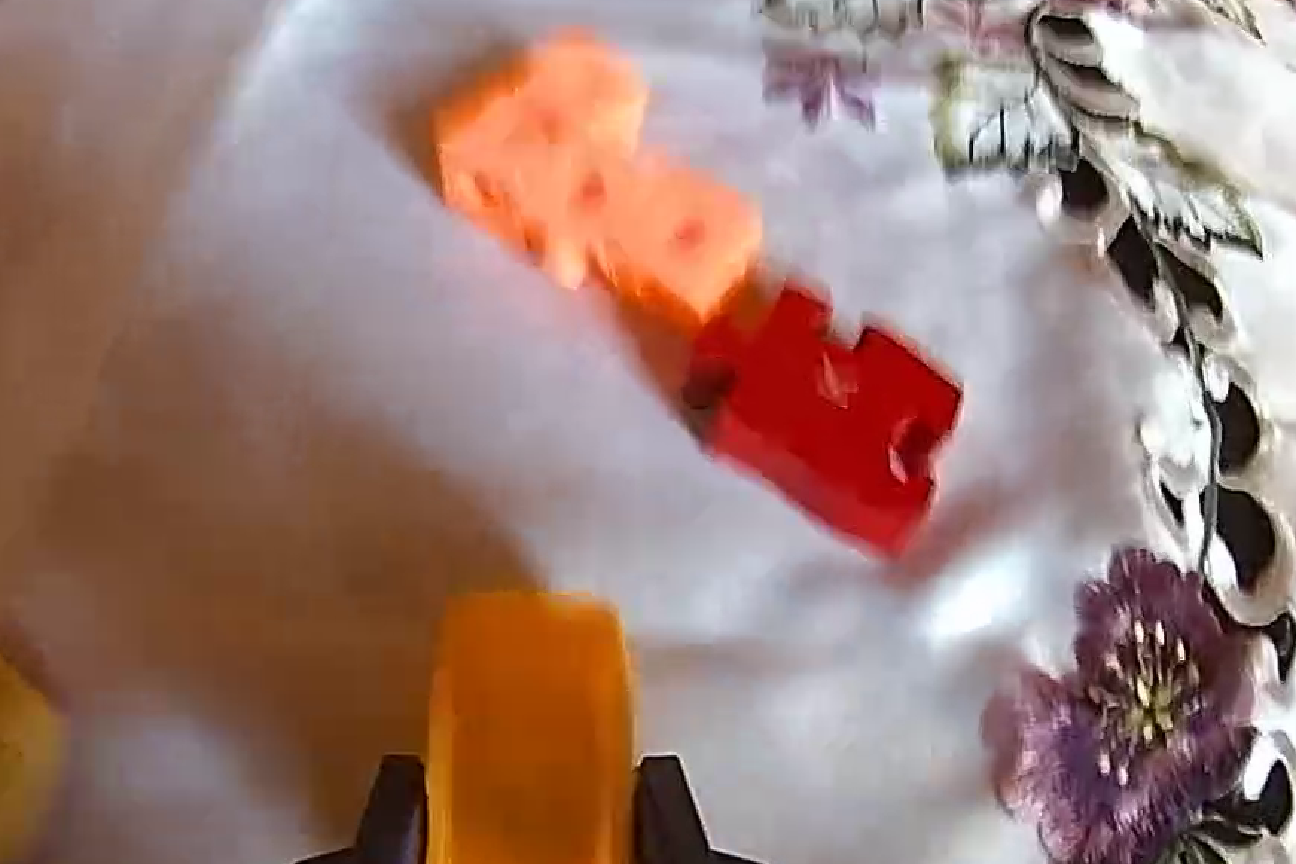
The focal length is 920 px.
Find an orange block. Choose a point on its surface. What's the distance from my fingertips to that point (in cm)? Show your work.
Where the fingertips would meet: pixel (535, 794), depth ≈ 12.9 cm
Orange block: pixel (528, 837), depth ≈ 10.1 cm
Ahead = object depth - fingertip depth = 10.1 - 12.9 = -2.8 cm
Right of the fingertips ≈ -0.1 cm
Down from the fingertips ≈ -0.3 cm
Distance = √(ahead² + right² + down²) = √((-2.8)² + (-0.1)² + (-0.3)²) = 2.8 cm
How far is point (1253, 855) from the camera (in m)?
0.117
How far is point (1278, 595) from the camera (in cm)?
13.5
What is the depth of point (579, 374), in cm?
15.9
